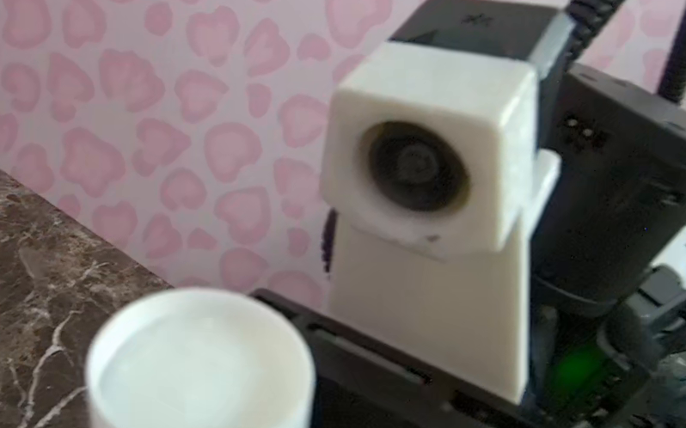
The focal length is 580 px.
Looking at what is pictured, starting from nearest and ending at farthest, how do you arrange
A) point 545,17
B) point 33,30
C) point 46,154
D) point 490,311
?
point 545,17 → point 490,311 → point 33,30 → point 46,154

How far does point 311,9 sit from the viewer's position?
0.66 m

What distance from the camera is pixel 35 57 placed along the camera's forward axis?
2.130 feet

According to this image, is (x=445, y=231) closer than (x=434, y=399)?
Yes

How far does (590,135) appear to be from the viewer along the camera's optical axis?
19.3 centimetres

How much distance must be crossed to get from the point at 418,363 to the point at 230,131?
57.6cm

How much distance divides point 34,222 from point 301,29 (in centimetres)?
36.7

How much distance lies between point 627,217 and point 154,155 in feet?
1.96

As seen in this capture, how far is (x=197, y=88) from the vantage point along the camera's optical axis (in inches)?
26.62

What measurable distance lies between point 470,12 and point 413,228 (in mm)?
42

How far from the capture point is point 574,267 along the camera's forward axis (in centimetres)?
20.3

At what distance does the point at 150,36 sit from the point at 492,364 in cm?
61.3

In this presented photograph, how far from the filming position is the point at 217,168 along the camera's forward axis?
0.71 meters

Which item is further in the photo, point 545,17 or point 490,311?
point 490,311

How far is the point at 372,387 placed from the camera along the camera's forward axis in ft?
0.47

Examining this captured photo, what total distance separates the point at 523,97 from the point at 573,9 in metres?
0.04

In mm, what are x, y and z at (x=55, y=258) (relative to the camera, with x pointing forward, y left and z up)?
(567, 308, -45)

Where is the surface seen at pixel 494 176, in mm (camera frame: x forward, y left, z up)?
(113, -25, 6)

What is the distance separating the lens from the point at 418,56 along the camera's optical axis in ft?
0.39

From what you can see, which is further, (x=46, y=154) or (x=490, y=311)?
(x=46, y=154)

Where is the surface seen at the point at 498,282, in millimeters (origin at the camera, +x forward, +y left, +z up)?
(140, -31, -14)

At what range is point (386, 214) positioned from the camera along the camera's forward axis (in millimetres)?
128

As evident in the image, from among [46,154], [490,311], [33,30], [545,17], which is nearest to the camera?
[545,17]
